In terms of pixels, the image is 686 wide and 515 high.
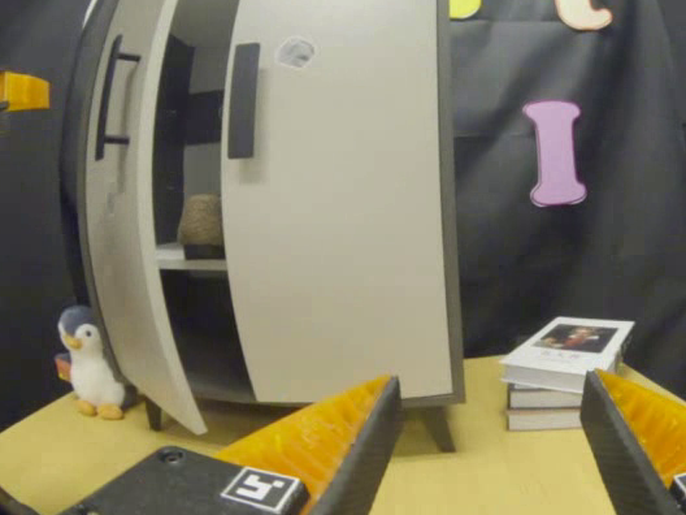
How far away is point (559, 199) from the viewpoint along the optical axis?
2.997 feet

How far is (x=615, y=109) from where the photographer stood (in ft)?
2.84

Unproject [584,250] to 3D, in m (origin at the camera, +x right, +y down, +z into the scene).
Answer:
(0.609, -0.011, 0.937)

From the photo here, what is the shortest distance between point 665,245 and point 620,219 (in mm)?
166

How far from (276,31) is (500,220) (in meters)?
0.73

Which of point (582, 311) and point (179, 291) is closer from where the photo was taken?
point (179, 291)

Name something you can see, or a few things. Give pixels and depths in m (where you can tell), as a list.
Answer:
- shoe cabinet [348, 125]: 0.439 m
- penguin toy [90, 362]

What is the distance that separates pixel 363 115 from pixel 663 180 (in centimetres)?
91.2

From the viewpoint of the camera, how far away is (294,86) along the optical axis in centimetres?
43.1

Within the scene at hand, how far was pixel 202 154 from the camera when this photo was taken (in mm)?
795

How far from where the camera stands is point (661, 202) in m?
0.85

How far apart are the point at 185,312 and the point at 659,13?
4.981ft

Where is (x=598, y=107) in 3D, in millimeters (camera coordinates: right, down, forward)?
(637, -440, 858)

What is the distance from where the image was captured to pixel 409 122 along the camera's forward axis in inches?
17.22

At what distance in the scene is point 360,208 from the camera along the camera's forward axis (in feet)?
1.50

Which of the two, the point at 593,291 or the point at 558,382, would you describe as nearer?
the point at 558,382

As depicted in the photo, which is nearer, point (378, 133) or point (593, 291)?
point (378, 133)

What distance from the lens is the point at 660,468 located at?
2.70 inches
